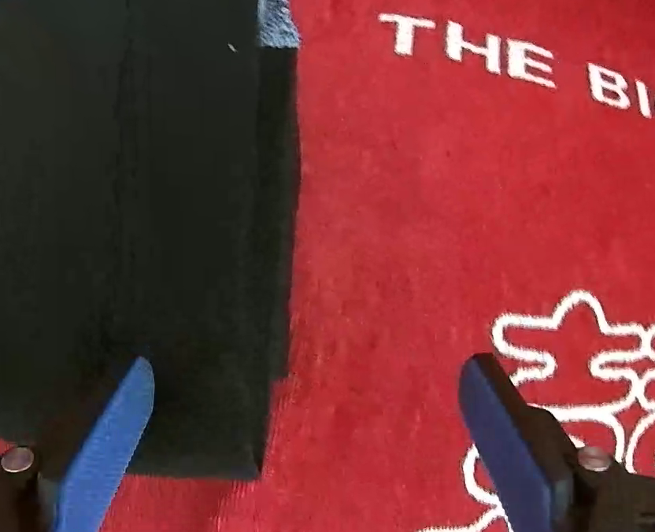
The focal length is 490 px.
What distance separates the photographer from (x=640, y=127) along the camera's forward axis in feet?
0.735

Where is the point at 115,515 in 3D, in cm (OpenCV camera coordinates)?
(-8.6, 10.5, 16.8)

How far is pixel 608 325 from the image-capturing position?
0.199 meters

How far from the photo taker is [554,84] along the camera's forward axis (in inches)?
8.77

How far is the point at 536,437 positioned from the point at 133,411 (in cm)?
8.3

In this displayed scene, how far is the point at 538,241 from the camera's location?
0.204 m

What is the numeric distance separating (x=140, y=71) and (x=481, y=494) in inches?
8.00

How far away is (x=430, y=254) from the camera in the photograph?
199mm

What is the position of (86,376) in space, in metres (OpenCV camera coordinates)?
(-0.064, 0.031, 0.117)

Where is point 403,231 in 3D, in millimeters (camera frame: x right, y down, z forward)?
(32, -14, 200)

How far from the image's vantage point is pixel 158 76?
0.426 feet

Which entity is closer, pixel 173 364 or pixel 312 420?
pixel 173 364

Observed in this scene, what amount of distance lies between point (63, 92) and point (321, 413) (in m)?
0.148

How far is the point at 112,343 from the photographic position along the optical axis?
11.9 cm

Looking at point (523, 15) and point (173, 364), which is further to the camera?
point (523, 15)

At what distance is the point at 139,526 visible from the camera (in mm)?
168

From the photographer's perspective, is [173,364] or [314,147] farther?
[314,147]

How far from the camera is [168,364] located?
120 millimetres

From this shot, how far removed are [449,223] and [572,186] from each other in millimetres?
70

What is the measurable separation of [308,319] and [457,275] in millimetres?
64

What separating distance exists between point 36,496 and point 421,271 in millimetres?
163
